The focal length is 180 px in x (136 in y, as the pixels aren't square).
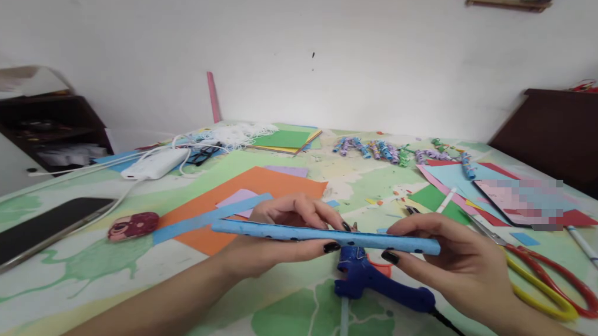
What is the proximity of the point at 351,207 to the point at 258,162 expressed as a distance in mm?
302

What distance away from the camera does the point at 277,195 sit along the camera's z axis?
0.393m

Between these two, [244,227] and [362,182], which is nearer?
[244,227]

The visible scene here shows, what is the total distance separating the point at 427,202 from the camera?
35.4 centimetres

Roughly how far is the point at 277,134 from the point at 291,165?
262 mm

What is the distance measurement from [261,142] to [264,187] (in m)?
0.290

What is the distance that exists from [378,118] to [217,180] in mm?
705

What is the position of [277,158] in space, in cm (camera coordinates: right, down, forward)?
(-5.9, -3.6, 54.9)

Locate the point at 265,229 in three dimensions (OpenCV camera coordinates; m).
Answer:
(-0.026, 0.066, 0.155)

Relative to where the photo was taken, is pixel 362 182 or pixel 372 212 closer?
pixel 372 212

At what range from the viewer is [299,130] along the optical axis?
0.779 meters

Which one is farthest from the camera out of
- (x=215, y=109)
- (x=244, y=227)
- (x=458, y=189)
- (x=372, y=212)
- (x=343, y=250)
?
(x=215, y=109)

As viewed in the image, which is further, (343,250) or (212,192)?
(212,192)

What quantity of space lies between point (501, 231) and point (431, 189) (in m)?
0.150

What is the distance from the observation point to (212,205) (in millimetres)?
371

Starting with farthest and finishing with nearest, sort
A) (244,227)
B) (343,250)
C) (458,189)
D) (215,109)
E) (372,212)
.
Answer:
1. (215,109)
2. (458,189)
3. (372,212)
4. (343,250)
5. (244,227)

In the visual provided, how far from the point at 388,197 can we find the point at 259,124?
581mm

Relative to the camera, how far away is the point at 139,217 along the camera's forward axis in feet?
1.050

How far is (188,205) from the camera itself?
0.372 meters

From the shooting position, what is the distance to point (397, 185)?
413 mm

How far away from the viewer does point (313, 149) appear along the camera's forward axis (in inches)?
24.27

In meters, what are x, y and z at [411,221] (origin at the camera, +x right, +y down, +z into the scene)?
(0.094, 0.059, 0.143)

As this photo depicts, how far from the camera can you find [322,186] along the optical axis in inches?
16.35
